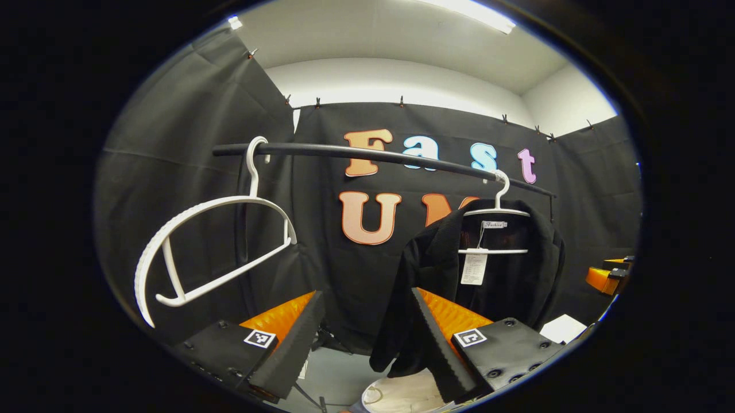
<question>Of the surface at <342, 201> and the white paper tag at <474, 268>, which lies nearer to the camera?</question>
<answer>Should be the white paper tag at <474, 268>.</answer>
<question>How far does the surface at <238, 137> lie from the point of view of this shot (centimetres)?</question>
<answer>It's 58.6 centimetres away.</answer>
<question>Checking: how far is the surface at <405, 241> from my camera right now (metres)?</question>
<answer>Estimated at 1.026 metres.</answer>
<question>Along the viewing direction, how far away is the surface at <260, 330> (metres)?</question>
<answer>The camera is 0.068 metres from the surface at <260, 330>.</answer>
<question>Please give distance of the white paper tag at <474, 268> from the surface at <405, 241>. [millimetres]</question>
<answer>690 millimetres</answer>
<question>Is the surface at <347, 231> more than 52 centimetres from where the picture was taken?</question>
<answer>Yes</answer>
